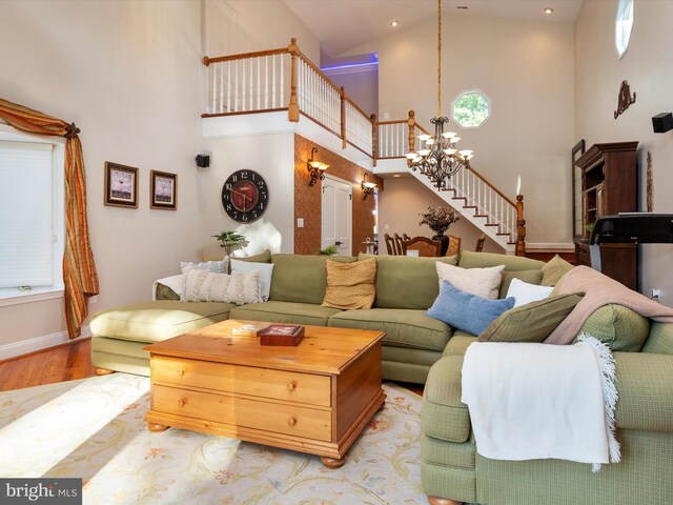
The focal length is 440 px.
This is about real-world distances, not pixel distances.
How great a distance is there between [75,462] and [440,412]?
180 cm

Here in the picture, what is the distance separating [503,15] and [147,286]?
29.4ft

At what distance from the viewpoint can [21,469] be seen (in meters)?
2.11

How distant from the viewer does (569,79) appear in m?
9.23

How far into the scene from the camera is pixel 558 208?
367 inches

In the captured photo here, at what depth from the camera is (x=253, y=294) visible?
4035 mm

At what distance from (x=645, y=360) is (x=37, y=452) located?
111 inches

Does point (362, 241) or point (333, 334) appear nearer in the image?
point (333, 334)

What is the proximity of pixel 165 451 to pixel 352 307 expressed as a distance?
6.15ft

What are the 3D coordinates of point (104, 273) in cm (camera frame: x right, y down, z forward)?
(-257, 23, 489)

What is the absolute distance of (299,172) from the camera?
20.4 feet

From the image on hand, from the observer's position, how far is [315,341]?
264cm

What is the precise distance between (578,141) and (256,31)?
6.48 metres

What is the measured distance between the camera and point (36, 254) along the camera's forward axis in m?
4.46

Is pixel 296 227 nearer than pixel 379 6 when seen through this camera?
Yes

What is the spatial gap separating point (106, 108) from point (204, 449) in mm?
4101

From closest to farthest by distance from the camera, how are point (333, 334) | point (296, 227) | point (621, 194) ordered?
point (333, 334) < point (621, 194) < point (296, 227)

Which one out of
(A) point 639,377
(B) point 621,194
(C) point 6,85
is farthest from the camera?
(B) point 621,194

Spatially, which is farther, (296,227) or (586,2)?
(586,2)

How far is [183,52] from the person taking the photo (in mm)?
5988

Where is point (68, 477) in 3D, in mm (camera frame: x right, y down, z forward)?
(-1244, 1044, 2055)

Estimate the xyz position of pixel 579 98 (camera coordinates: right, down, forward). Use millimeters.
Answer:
(4746, -3003, 8617)

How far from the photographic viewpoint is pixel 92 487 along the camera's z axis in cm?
197
